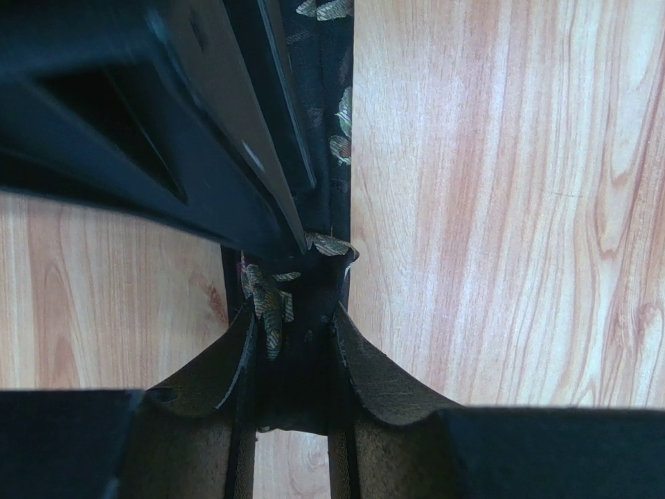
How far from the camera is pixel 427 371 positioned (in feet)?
0.533

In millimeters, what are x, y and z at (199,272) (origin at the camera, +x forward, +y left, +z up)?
(153, 46, -8)

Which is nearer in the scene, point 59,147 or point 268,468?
point 59,147

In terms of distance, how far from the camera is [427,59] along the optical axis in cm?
14.4

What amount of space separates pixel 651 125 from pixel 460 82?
6.3 cm

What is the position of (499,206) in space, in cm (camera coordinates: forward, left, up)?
(15.3, -5.5, 1.4)

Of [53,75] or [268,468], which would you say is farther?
[268,468]

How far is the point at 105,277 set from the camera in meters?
0.153

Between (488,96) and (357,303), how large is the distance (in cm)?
7.9

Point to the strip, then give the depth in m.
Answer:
(329, 93), 0.142 m

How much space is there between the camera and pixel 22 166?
8.5cm

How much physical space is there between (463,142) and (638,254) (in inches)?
2.78

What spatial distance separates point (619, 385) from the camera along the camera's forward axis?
0.166 metres

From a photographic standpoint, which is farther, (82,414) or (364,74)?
(364,74)

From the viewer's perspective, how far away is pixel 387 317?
158mm

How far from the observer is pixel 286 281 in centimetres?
13.9

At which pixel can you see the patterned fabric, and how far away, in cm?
[270, 306], 13.5 cm

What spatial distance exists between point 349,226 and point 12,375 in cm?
13.7

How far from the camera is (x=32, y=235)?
0.489 ft
